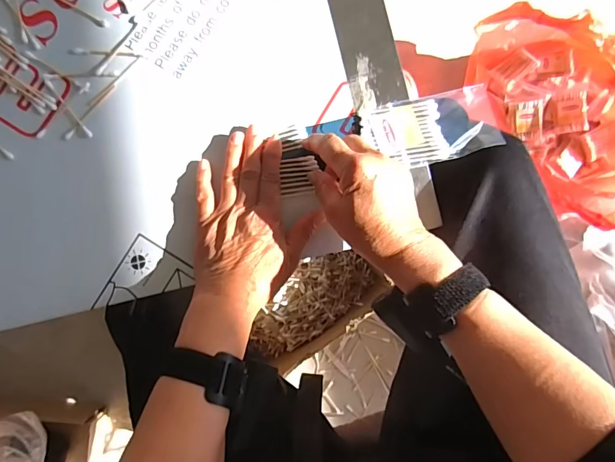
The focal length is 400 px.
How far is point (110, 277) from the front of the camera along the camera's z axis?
38.4 centimetres

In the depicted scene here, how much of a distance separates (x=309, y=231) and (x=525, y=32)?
0.69 meters

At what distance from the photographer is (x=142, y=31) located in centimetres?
38.2

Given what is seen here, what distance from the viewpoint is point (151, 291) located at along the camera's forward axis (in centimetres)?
38.9

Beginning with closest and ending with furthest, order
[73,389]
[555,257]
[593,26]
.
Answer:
1. [555,257]
2. [593,26]
3. [73,389]

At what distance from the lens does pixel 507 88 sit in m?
0.79

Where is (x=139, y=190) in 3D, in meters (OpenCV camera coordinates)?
(-0.163, -0.040, 0.385)

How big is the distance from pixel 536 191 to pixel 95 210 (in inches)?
16.06

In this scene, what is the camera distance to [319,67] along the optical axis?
15.53 inches

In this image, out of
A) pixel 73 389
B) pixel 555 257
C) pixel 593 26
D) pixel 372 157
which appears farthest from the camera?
pixel 73 389

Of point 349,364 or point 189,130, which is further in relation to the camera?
point 349,364

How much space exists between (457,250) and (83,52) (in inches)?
15.92

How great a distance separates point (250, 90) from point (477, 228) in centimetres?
25.0

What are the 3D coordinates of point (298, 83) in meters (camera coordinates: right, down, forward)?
(-0.009, -0.148, 0.395)

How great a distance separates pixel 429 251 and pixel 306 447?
0.19 meters

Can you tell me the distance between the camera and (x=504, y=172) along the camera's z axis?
0.37 metres

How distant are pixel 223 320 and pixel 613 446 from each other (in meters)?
0.25

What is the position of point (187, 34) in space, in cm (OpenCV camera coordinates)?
(-12.0, -19.7, 38.6)

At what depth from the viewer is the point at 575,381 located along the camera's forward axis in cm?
25.5

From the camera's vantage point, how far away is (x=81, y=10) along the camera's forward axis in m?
0.38

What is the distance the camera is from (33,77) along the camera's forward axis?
0.38 meters

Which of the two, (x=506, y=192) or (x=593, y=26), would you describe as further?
(x=593, y=26)

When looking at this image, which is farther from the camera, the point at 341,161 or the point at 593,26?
the point at 593,26
